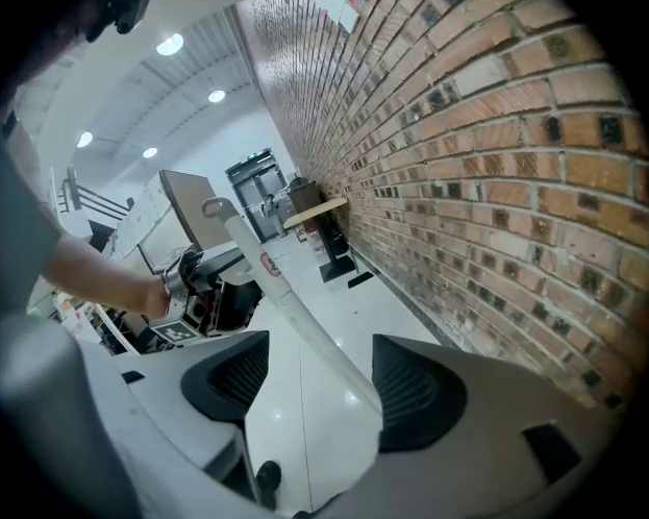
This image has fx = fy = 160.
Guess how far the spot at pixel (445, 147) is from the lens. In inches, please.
about 12 inches
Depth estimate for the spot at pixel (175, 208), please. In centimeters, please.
about 112 centimeters
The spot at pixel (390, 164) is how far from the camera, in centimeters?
about 55 centimeters
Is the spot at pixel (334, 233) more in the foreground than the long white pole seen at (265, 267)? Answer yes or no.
no
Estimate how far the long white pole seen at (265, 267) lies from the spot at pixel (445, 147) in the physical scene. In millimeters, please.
about 492 millimeters
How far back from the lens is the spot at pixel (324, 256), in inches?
about 82 inches
